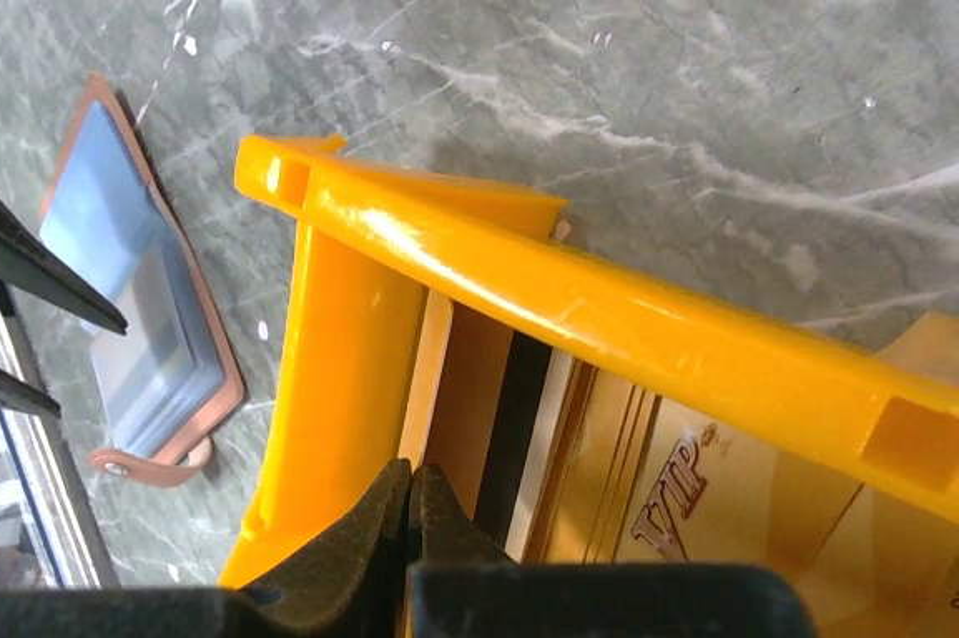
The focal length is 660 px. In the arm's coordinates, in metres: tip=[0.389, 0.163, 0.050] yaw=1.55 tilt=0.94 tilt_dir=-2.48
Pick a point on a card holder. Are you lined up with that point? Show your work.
Card holder: at (167, 377)
Where the gripper would land if lowered vertically: (472, 451)
Gap right in the picture ≈ -0.162 m
Gap up in the picture ≈ -0.002 m
Picture right, in the arm's axes = (cos(yaw), sin(yaw)) = (cos(1.55), sin(1.55)) = (0.021, 1.000)
Picture up, in the arm's axes = (-sin(yaw), cos(yaw)) = (-1.000, 0.021)
Move = gap right × picture right + gap up × picture up = -0.162 × (0.021, 1.000) + (-0.002) × (-1.000, 0.021) = (-0.001, -0.162) m
Goal = tip + move = (0.389, 0.163) + (-0.001, -0.162) = (0.388, 0.001) m
Length of the move = √((-0.001)² + (-0.162)²) = 0.162 m
Lined up (within 0.02 m)? 0.162 ≥ 0.02, so no
